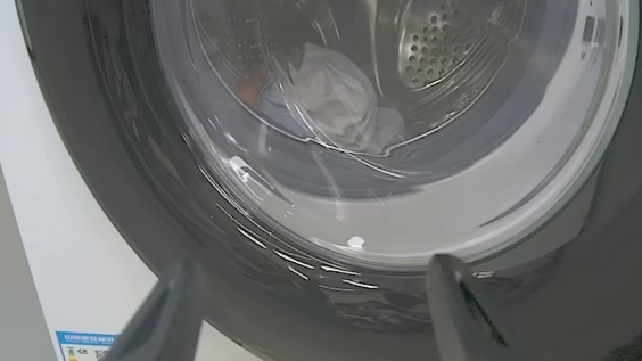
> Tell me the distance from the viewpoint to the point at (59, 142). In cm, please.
About 41.3 centimetres from the camera.
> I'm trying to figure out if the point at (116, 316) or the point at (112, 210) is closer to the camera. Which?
Closer: the point at (112, 210)
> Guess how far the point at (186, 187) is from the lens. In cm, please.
Its depth is about 40.8 centimetres.
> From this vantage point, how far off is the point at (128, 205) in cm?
Looks like 40.5 centimetres.
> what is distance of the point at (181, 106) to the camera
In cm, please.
It's 40.4 centimetres away.
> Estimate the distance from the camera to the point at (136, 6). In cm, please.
It's roughly 35.7 centimetres from the lens.
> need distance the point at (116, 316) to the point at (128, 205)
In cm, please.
Estimated: 16.1 centimetres.
